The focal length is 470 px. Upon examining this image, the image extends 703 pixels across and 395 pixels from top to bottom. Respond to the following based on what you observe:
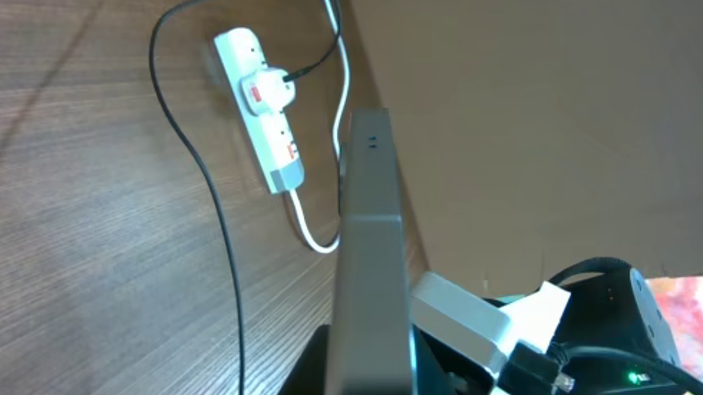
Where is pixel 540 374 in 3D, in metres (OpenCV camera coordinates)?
(0.063, 0.059, 0.155)

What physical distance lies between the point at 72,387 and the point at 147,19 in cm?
34.0

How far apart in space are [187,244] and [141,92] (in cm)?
15.3

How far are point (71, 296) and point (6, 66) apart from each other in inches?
7.01

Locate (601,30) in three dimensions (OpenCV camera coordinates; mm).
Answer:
(412, -274, 740)

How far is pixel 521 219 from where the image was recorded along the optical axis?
0.891 metres

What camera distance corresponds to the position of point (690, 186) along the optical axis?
0.759 m

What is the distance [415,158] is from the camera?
93.9 cm

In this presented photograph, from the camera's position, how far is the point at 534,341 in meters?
0.162

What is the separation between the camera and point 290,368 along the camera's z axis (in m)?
0.559

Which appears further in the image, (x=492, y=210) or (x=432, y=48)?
(x=492, y=210)

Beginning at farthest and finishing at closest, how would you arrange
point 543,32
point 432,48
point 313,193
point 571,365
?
point 432,48 > point 543,32 > point 313,193 > point 571,365

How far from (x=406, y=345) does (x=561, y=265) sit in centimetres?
92.5

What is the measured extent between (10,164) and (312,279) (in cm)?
37.1

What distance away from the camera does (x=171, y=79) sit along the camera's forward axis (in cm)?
48.2

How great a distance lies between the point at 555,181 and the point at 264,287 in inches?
22.75

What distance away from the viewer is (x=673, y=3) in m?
0.692

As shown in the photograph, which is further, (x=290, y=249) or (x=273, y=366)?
(x=290, y=249)

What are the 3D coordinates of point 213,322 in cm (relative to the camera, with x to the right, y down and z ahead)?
(-13.8, 12.5, 47.3)

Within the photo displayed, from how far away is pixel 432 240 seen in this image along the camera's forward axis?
983 millimetres

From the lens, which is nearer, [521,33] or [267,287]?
[267,287]

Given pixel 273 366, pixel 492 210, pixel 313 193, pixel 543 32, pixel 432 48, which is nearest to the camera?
pixel 273 366

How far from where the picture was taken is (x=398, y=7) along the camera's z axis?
85.6 centimetres
